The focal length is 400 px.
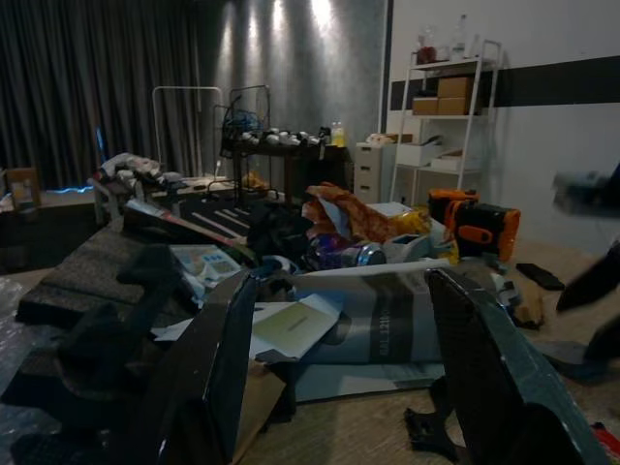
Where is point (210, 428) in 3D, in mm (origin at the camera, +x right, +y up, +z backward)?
(-18, -34, -66)

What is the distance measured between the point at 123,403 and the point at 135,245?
21.5 centimetres

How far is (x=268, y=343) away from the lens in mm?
260

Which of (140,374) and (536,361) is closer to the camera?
(536,361)

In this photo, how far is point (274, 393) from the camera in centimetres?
22.3

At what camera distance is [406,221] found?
0.619 m

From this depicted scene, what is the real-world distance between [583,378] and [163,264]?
13.83 inches

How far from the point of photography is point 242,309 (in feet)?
0.307

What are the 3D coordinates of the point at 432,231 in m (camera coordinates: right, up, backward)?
(0.183, -0.002, -0.607)

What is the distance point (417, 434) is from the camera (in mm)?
263

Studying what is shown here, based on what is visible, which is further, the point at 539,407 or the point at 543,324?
the point at 543,324

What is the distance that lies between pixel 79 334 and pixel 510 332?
0.224m

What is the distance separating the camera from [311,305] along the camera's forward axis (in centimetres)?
37.8

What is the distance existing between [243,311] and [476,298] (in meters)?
0.054

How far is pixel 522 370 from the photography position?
0.070m

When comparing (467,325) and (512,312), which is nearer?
(467,325)

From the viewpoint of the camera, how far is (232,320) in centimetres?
8.4
